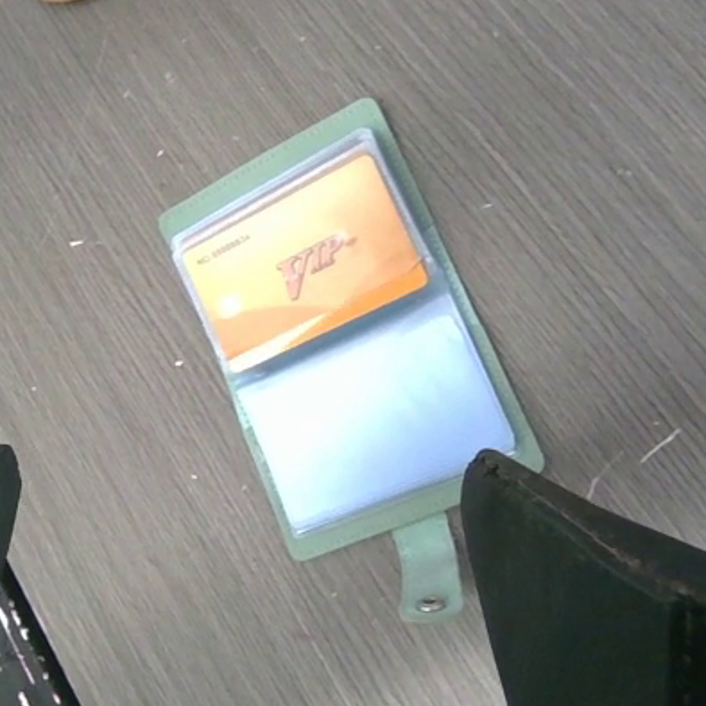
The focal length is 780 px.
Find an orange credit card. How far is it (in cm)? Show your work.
Position in the image: (307, 264)
Edge pixels: (204, 308), (402, 215)
Apparent size = √((402 − 204)² + (308 − 215)²) = 219 px
Actual size ≈ 8.5 cm
Depth = focal length × actual size ÷ apparent size = 780 × 8.5 ÷ 219 = 30.3 cm
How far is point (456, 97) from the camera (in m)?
0.297
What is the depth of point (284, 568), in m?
0.317
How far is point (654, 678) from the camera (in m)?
0.080
